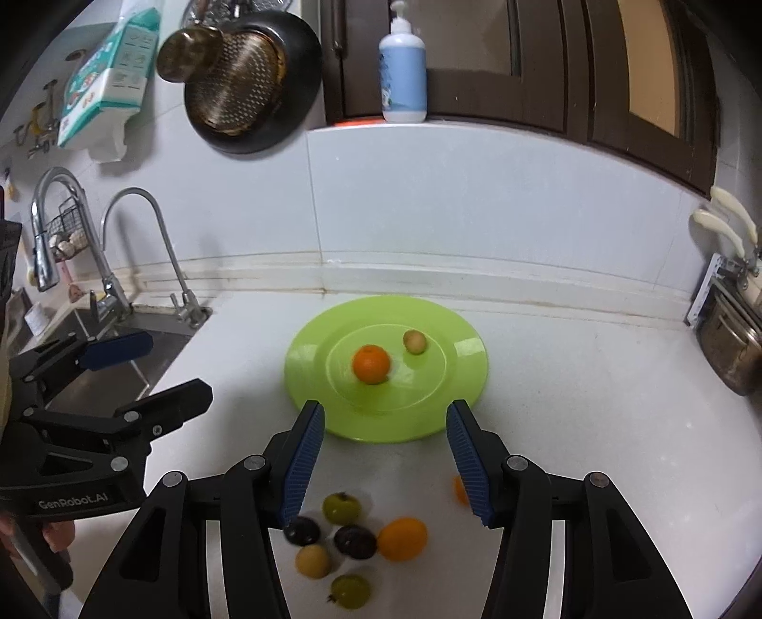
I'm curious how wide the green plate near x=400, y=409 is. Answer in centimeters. Approx. 21.5 centimeters.
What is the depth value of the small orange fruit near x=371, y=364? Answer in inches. Approx. 11.2 inches.
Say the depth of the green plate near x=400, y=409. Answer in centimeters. Approx. 27.3 centimeters.
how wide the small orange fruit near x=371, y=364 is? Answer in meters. Approx. 0.039 meters.
